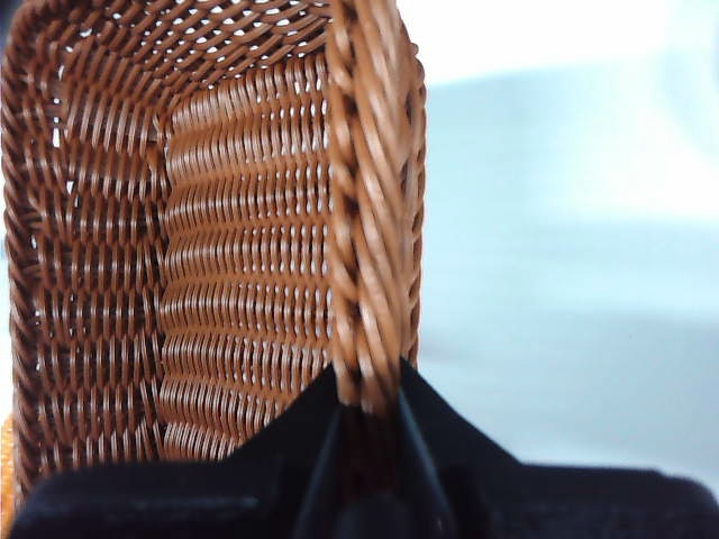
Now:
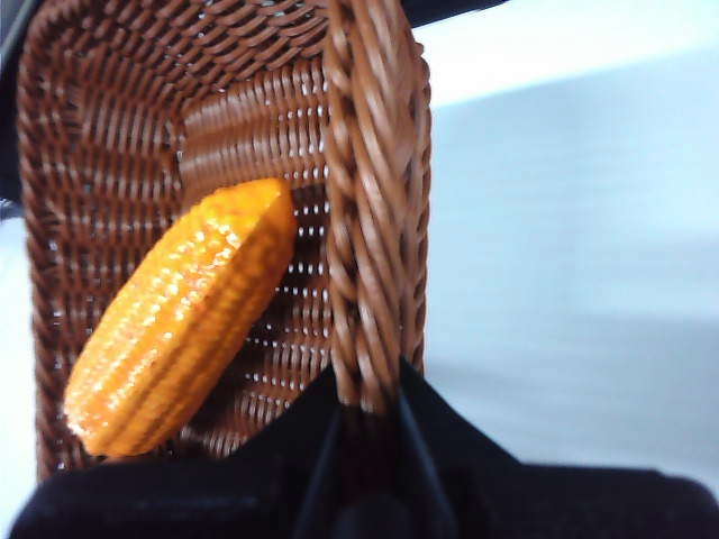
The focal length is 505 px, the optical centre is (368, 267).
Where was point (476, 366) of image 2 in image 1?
hidden
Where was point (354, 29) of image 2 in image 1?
moved
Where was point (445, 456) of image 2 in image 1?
on the gripper
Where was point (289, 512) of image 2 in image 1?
on the gripper
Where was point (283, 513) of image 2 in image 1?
on the gripper
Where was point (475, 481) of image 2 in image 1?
on the gripper
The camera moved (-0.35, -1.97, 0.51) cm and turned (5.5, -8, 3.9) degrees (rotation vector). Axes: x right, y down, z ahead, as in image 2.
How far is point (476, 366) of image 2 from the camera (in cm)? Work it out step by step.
In image 1: hidden, so can't triangulate
Estimated depth ~ 29.7 cm
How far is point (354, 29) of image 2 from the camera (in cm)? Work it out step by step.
In image 1: it moved, so can't triangulate
Estimated depth ~ 10.7 cm
